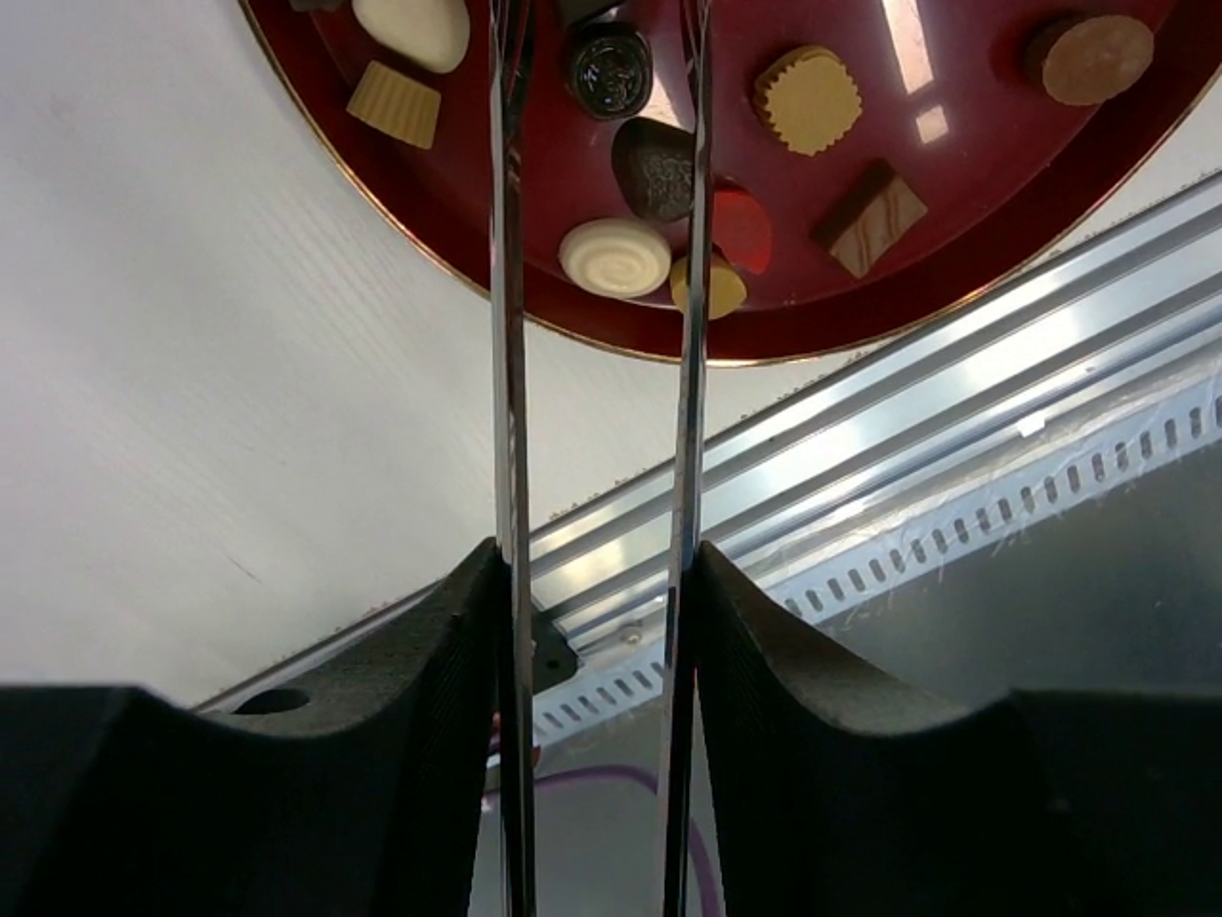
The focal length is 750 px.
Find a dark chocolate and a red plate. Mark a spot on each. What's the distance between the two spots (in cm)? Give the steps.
Dark chocolate: pixel (608, 56), depth ~ 21.6 cm
Red plate: pixel (1007, 167), depth ~ 25.9 cm
Gap across the image ~ 14.0 cm
Depth gap = 25.9 - 21.6 = 4.3 cm
Total distance = sqrt(gap across the image**2 + depth gap**2) = sqrt(14.0**2 + 4.3**2) = 14.6 cm
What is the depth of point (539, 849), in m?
0.47
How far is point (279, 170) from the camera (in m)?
0.24
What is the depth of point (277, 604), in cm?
34.5
